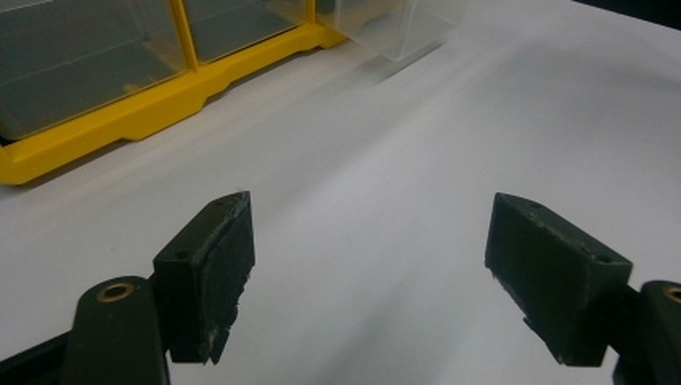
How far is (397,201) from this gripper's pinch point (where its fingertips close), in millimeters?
114

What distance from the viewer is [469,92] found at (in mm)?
309

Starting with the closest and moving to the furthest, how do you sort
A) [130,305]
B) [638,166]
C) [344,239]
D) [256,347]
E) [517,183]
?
[130,305]
[256,347]
[344,239]
[517,183]
[638,166]

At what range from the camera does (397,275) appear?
7.52 inches

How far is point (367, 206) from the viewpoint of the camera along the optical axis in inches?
8.68

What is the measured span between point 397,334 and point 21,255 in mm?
201

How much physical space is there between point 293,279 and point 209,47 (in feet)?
0.620

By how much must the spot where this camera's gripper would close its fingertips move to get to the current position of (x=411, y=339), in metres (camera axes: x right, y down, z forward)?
(0.025, 0.064, 0.056)

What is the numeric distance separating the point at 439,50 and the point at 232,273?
13.55 inches

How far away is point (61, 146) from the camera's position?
0.208 meters

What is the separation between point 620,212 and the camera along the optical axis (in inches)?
9.08

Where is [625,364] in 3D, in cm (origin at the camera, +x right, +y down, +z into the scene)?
(5.5, 3.3, 6.7)

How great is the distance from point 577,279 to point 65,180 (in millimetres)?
268

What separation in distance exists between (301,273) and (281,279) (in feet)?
0.035

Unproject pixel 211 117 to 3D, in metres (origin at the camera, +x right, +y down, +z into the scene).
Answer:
(-0.099, -0.057, 0.265)

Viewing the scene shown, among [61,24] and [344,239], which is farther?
[61,24]

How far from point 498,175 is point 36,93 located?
12.42 inches

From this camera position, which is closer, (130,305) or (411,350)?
(130,305)

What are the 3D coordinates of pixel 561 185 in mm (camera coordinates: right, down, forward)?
(155, -5, 243)

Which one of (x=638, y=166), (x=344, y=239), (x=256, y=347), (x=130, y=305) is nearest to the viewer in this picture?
(x=130, y=305)

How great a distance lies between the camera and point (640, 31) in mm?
417

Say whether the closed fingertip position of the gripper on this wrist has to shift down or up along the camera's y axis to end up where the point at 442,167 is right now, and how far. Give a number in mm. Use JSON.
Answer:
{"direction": "up", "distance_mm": 25}

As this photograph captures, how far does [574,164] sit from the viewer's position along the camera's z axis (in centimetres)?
25.8

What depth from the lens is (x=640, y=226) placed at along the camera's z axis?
0.224 meters

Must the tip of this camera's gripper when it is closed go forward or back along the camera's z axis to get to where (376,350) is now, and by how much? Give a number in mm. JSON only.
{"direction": "forward", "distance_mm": 52}

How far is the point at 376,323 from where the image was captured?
0.173 m
